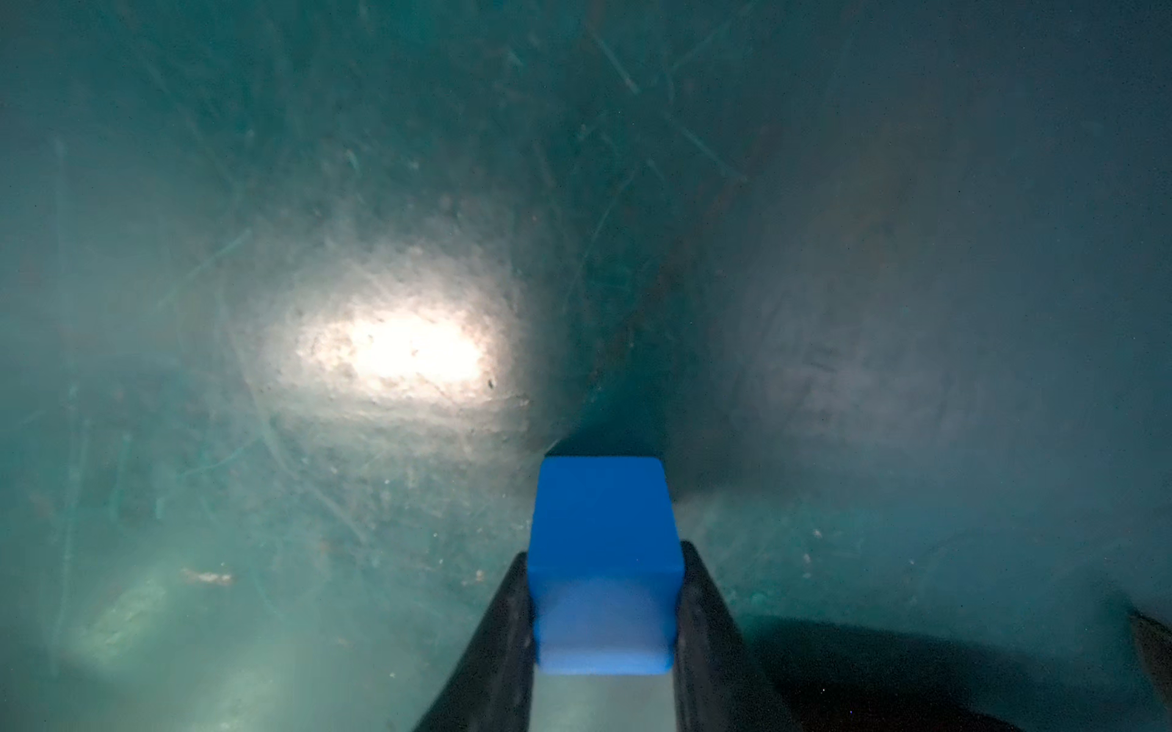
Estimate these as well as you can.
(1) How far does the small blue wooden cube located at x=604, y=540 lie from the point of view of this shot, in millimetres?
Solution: Estimated at 80 mm.
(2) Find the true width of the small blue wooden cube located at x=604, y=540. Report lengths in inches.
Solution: 1.1 in, roughly.
